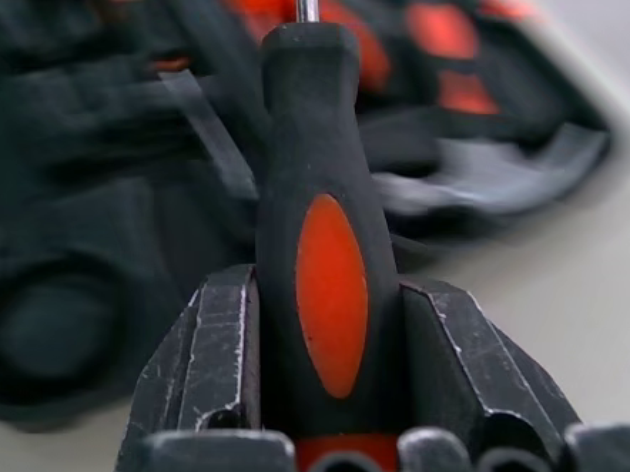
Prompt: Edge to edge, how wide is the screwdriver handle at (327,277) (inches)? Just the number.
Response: 0.8

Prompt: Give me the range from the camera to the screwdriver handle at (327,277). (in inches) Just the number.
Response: 3.2

